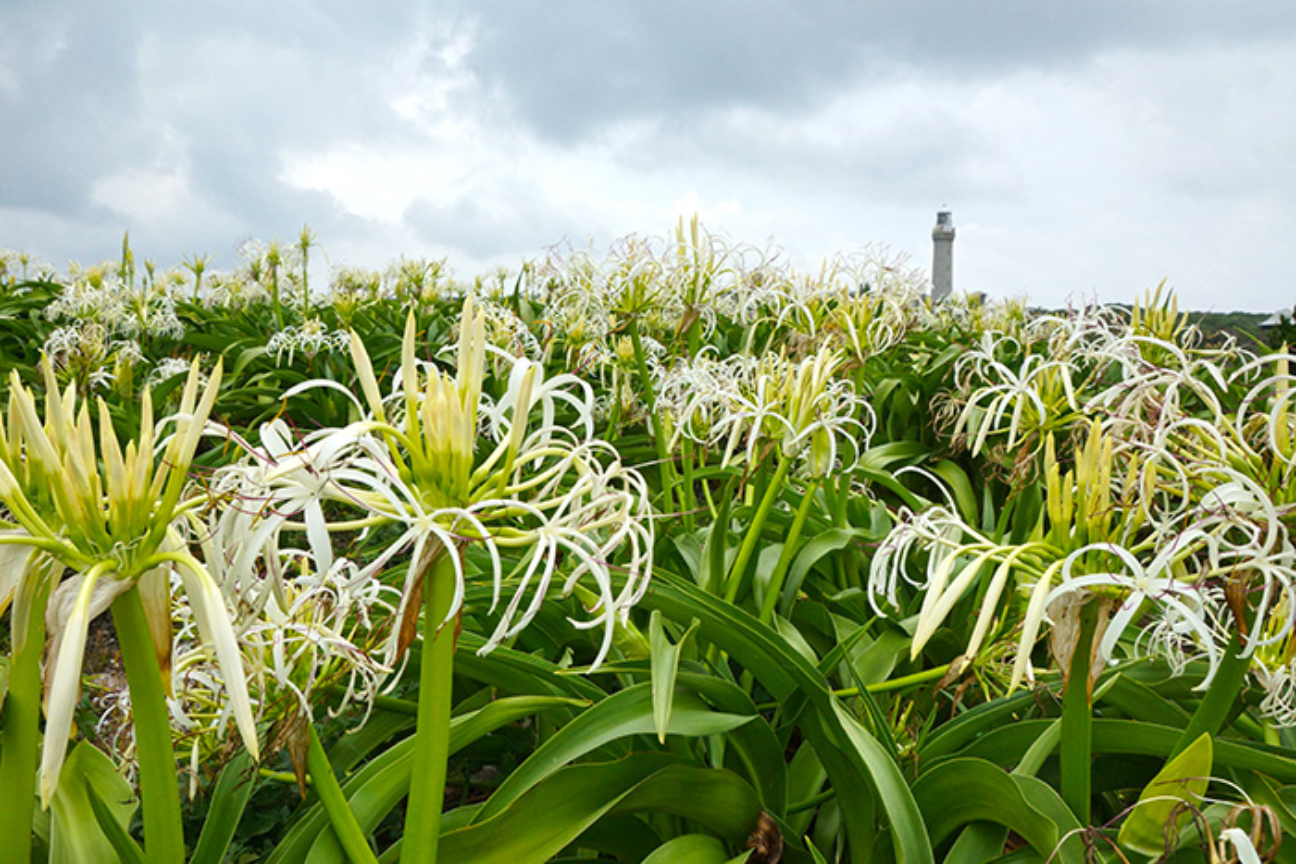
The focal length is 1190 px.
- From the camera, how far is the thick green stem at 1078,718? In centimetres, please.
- roughly 94.6 cm
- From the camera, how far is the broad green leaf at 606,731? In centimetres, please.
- roughly 103.5 cm
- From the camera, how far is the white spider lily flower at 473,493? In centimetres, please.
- roughly 78.4 cm
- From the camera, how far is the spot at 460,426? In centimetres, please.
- roughly 73.9 cm
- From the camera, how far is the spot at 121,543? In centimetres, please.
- roughly 69.9 cm
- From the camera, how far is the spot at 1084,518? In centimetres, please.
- roughly 86.9 cm
